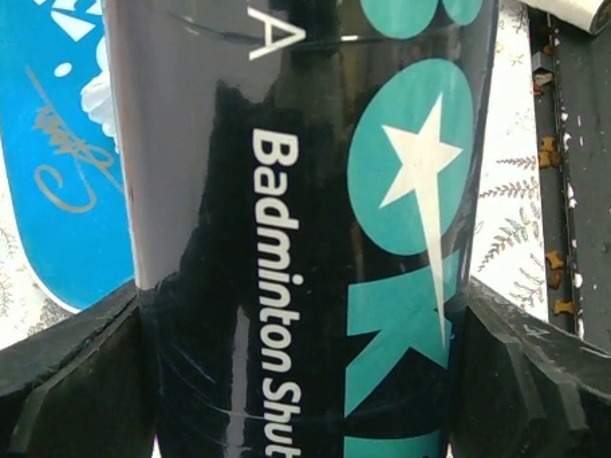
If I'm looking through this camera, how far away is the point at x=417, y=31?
7.1 centimetres
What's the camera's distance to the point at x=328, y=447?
9.7 centimetres
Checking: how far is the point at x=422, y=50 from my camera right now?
7.2 centimetres
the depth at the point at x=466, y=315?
11.2 centimetres
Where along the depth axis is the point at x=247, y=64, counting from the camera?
7.1 centimetres
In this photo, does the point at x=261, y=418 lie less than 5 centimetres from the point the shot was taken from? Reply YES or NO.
NO
